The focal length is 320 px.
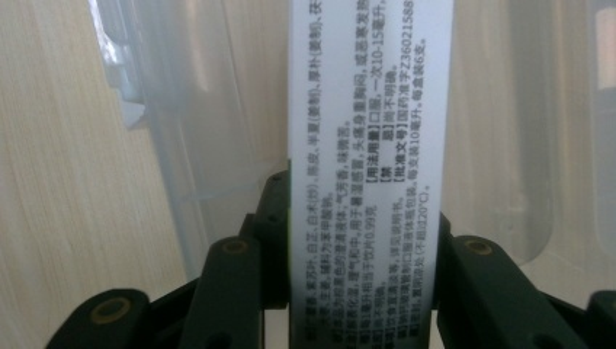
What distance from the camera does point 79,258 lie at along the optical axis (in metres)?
0.203

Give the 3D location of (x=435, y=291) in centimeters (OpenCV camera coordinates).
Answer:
(3.0, 2.8, 7.4)

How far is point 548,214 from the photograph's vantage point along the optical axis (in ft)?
0.669

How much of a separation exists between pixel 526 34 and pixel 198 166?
209mm

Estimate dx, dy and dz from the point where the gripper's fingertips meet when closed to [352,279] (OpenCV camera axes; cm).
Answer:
(0.1, 1.6, -4.6)

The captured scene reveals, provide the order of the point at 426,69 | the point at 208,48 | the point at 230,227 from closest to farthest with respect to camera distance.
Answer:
the point at 426,69
the point at 208,48
the point at 230,227

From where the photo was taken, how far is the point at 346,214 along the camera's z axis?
0.211 ft

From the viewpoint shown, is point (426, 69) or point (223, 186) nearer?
point (426, 69)

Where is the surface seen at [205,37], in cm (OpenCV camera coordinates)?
(-5.8, -7.8, 17.9)

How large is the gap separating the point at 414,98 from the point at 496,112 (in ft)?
0.527

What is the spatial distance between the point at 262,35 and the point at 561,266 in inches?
9.65

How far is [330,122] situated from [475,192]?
17.4 cm

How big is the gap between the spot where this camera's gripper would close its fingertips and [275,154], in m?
0.087

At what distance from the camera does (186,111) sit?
186 millimetres

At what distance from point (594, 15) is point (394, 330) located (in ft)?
0.725

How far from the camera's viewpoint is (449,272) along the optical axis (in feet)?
0.232

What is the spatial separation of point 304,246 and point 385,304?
0.022 metres

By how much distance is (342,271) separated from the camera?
0.218 ft

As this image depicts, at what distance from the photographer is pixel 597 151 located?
19.6cm

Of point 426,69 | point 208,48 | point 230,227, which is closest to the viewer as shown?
point 426,69

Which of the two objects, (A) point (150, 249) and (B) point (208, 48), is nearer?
(B) point (208, 48)

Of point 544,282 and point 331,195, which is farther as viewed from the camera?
point 544,282

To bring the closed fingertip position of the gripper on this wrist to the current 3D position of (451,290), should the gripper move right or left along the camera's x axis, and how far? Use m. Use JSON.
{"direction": "right", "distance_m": 0.023}

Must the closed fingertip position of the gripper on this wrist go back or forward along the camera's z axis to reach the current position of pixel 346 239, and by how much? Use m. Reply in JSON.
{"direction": "back", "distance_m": 0.047}

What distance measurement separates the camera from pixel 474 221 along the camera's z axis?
0.669 ft

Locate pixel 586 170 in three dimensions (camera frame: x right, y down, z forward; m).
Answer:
(0.176, -0.002, 0.198)

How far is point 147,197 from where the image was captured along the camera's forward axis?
0.196m
